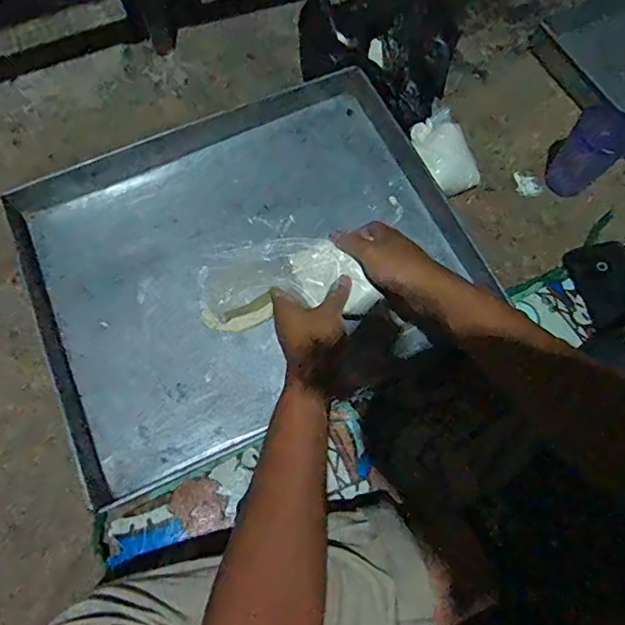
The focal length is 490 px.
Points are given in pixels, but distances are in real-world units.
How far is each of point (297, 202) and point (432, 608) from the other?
49.0 centimetres

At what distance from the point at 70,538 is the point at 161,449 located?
14.7cm

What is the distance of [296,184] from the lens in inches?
26.73

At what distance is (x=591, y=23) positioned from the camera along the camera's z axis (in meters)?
0.841

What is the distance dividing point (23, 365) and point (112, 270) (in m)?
0.153

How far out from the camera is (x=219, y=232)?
65.8 centimetres

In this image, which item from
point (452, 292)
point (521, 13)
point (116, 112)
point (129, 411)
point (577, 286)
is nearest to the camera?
point (452, 292)

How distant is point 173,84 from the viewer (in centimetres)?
73.9

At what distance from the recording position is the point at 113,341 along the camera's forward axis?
0.601 m

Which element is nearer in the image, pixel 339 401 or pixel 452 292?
pixel 452 292

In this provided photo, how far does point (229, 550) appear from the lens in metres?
0.388

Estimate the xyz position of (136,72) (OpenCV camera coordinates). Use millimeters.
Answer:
(-269, -366, 750)

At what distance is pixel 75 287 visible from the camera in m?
0.615

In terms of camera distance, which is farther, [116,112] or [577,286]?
[116,112]

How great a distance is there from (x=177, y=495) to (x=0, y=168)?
0.517m

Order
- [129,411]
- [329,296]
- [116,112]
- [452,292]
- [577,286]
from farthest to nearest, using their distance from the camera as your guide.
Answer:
1. [116,112]
2. [577,286]
3. [129,411]
4. [329,296]
5. [452,292]

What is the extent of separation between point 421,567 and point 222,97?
66.6cm

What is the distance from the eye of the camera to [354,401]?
58.1 centimetres

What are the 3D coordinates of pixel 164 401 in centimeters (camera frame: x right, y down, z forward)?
(-17.5, 10.4, 57.8)

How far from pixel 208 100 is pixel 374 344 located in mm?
444

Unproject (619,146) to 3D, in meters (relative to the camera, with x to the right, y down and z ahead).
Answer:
(0.429, -0.232, 0.685)

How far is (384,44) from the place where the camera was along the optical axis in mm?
729

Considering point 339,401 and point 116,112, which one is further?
point 116,112
